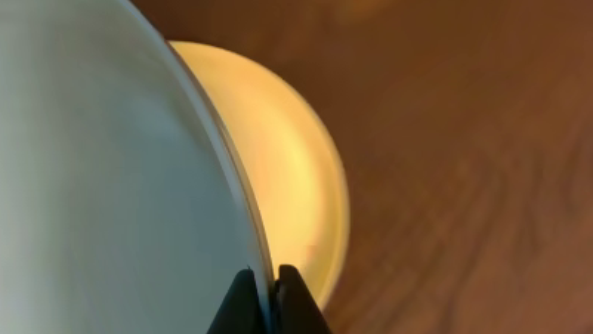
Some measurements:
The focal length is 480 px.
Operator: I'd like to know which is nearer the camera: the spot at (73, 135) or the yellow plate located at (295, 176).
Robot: The spot at (73, 135).
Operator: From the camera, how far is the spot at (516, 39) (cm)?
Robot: Its depth is about 32 cm.
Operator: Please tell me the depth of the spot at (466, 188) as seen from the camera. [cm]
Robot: About 29 cm from the camera.
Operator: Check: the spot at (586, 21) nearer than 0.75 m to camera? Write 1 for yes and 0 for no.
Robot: 1
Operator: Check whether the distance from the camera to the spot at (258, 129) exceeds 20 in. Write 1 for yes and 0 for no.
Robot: 0
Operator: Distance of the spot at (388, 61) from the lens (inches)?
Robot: 12 in, roughly.
